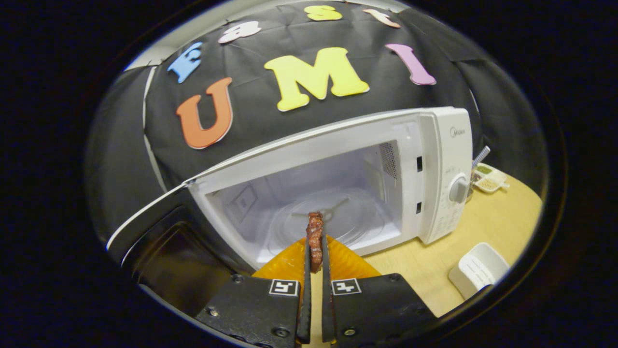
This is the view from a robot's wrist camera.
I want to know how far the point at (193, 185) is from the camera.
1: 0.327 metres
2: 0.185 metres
2
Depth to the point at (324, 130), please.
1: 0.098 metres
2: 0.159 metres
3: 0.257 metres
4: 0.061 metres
2
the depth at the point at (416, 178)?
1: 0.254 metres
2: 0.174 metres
2
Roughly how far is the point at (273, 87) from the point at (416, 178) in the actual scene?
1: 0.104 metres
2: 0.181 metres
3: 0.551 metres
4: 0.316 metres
3
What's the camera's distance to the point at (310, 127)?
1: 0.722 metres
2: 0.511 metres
2
